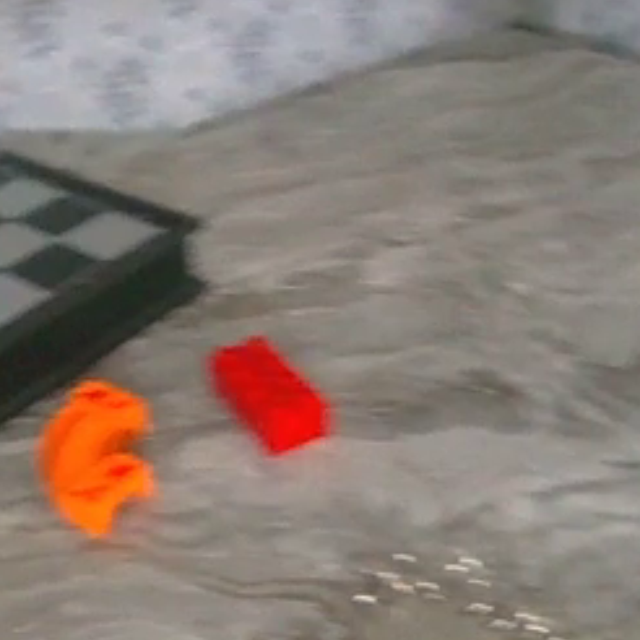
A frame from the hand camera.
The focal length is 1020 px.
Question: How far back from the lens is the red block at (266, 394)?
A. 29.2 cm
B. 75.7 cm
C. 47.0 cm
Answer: C

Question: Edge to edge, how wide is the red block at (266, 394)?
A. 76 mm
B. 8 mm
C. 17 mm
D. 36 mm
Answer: D

